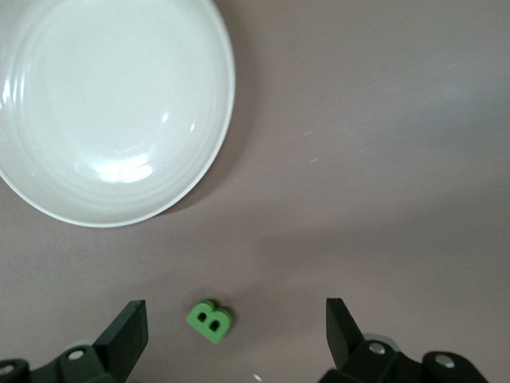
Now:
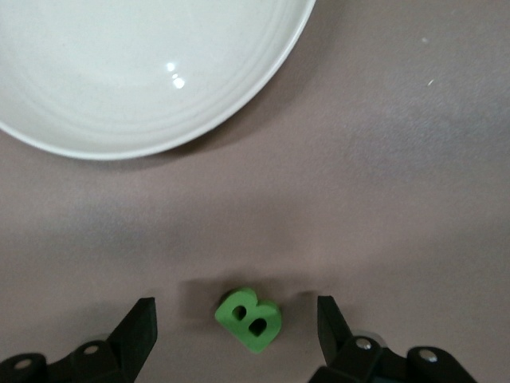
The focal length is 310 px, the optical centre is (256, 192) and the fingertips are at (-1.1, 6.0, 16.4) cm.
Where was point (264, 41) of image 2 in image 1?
[203, 142]
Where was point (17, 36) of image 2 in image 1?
[43, 141]
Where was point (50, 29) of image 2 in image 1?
[65, 137]
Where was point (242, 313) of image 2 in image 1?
[204, 317]
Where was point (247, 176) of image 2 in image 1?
[201, 227]
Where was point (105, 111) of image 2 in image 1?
[105, 189]
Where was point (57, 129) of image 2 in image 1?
[75, 206]
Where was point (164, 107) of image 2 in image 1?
[144, 185]
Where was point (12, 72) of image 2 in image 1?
[42, 167]
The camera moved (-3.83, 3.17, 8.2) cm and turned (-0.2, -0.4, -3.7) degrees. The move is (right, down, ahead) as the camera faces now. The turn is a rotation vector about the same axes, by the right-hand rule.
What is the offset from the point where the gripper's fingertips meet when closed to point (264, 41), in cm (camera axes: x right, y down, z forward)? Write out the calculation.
Match in image 1: (203, 142)
Lens distortion: small
Corrected for the turn = (203, 142) rotated by (0.2, 0.4, 3.7) degrees = (209, 138)
Shift in y = 138 − 41 = 97 px
Pixels from centre = 138 − 192 = -54 px
Depth = (focal length × move down − pixels from centre × move ahead) / shift = (310 × 3.17 − (-54) × 8.2) / 97 = (982.7 − (-442.8)) / 97 = 1425.5 / 97 = 14.7 cm
Right of the camera ≈ 0.3 cm
Down from the camera ≈ -7.3 cm
Offset = (right, down, depth) − fingertips = (0.3, -7.3, 14.7) − (-1.1, 6.0, 16.4) = (1.4, -13.3, -1.7) cm
Between the fingers? no
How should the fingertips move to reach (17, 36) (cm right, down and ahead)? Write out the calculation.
Match in image 1: (43, 141)
Lens distortion: small
Corrected for the turn = (43, 141) rotated by (0.2, 0.4, 3.7) degrees = (50, 127)
Shift in y = 127 − 36 = 91 px
Pixels from centre = 127 − 192 = -65 px
Depth = (focal length × move down − pixels from centre × move ahead) / shift = (310 × 3.17 − (-65) × 8.2) / 91 = (982.7 − (-533)) / 91 = 1515.7 / 91 = 16.7 cm
Right of the camera ≈ -13.0 cm
Down from the camera ≈ -8.5 cm
Offset = (right, down, depth) − fingertips = (-13.0, -8.5, 16.7) − (-1.1, 6.0, 16.4) = (-11.9, -14.5, 0.3) cm
Between the fingers? no
